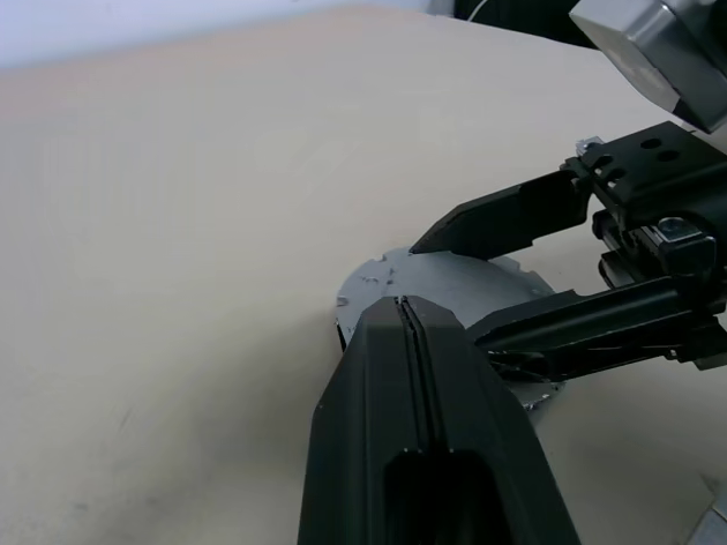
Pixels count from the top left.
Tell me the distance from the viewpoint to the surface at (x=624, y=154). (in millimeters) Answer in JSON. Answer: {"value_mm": 147}
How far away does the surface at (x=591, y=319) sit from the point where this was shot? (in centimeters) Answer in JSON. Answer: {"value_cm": 11.9}
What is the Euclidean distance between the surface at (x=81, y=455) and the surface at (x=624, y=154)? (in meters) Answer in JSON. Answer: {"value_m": 0.225}
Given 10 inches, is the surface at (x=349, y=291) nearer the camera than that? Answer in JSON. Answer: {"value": true}
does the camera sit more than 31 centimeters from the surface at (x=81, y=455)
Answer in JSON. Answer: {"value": false}
